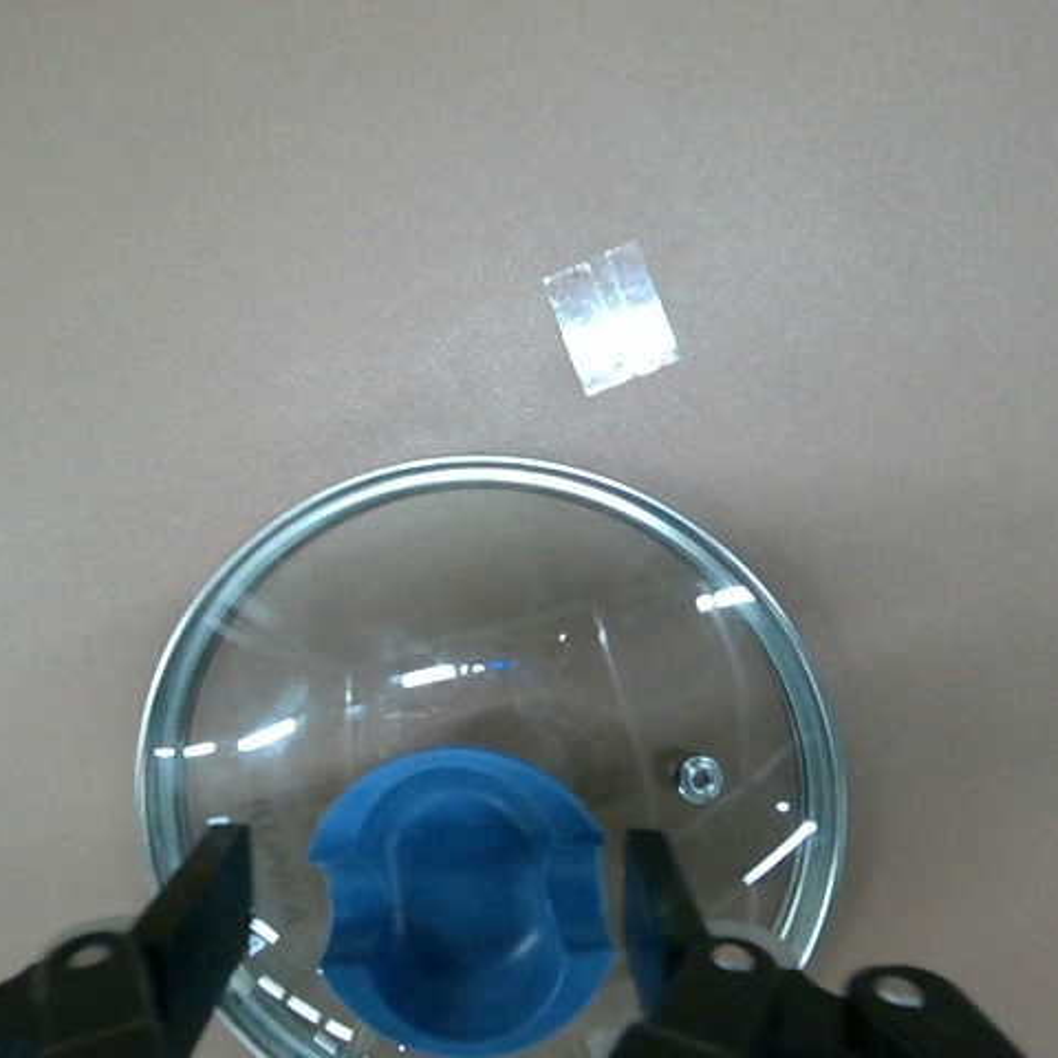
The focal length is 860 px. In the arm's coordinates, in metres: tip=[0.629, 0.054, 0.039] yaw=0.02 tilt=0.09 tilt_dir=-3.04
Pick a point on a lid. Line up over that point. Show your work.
Lid: pixel (521, 607)
Where the gripper would land: (445, 839)
Offset right in the image ≈ 0.014 m
Offset up in the image ≈ 0.041 m
Image right, in the arm's axes = (cos(yaw), sin(yaw)) = (cos(0.02), sin(0.02)) = (1.000, 0.020)
Image up, in the arm's axes = (-sin(yaw), cos(yaw)) = (-0.020, 1.000)
Move = offset right · image right + offset up · image up = 0.014 · (1.000, 0.020) + 0.041 · (-0.020, 1.000) = (0.013, 0.041) m
New position = tip + move = (0.629, 0.054) + (0.013, 0.041) = (0.642, 0.095) m
Length of the move = √(0.013² + 0.041²) = 0.043 m
Lined up before the move (within 0.02 m)? 0.043 ≥ 0.02, so no
